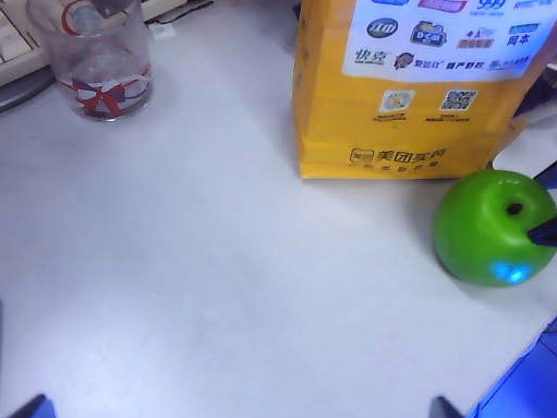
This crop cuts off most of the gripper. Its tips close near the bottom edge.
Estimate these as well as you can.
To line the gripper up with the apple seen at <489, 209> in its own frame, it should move 13.6cm to the right and 7.6cm down.
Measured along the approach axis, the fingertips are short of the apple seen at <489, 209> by 21.1cm.
